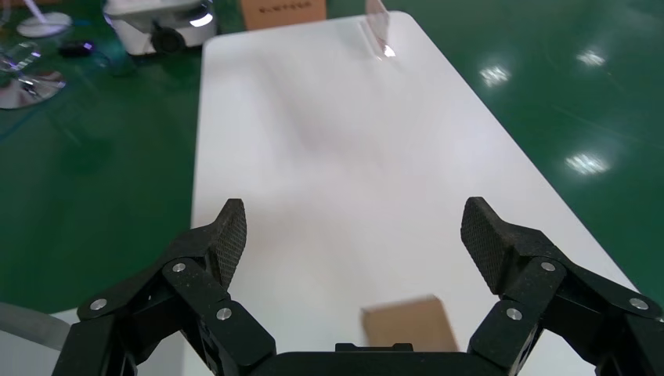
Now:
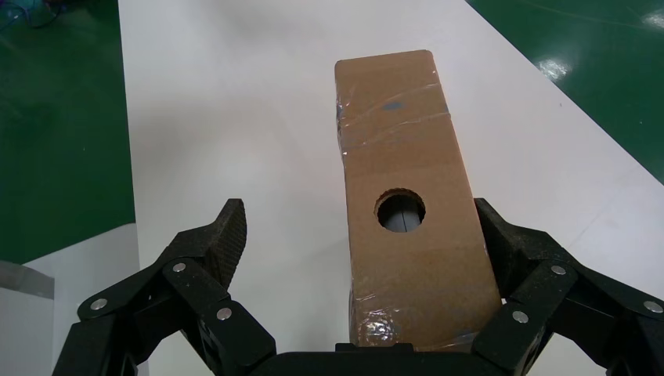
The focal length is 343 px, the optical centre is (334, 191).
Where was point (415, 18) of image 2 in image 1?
[466, 165]
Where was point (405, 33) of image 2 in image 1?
[456, 179]
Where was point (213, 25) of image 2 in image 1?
[280, 134]
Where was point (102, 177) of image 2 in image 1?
[139, 222]
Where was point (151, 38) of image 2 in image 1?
[223, 136]
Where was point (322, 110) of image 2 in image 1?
[369, 243]
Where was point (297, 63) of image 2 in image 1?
[352, 189]
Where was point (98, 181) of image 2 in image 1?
[135, 225]
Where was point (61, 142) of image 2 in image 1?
[111, 181]
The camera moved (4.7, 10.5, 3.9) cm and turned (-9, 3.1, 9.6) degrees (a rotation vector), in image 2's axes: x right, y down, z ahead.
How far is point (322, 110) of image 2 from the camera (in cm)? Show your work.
Same point in image 1: (369, 243)
Lens distortion: small
Without the rotation = (369, 243) rotated by (9, -3.1, -9.6) degrees = (354, 184)
Shift in y = 184 - 110 = 74 px
Pixels from centre = 184 - 191 = -7 px
Depth = (focal length · move down - pixels from centre · move ahead) / shift = (343 · 10.5 - (-7) · 3.9) / 74 = (3601.5 - (-27.3)) / 74 = 3628.8 / 74 = 49.0 cm
